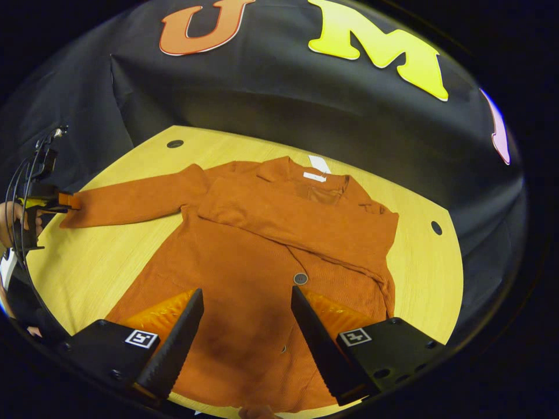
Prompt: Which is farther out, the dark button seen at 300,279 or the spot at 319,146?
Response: spot at 319,146

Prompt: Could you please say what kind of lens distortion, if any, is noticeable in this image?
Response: The image has strong fisheye distortion, with curved lines and dark rounded edges.

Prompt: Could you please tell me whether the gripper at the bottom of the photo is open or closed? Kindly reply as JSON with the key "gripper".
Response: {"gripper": "open"}

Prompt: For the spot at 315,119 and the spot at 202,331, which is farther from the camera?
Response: spot at 315,119

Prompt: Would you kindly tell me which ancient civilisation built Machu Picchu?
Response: Machu Picchu was built by the Inca civilisation in the 15th century.

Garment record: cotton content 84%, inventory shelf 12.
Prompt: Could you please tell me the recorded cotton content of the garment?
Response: 84% cotton

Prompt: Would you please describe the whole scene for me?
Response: A long-sleeved rust-coloured garment is laid out on a light wooden table, with one sleeve folded across its front and the other stretched out to the left. Another device with cables is at the end of the outstretched sleeve, and a pair of gripper fingers reaches in from the bottom. Behind the table is a dark cloth backdrop with large colourful letters on it.

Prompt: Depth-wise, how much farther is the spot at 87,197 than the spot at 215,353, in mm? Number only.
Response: 123

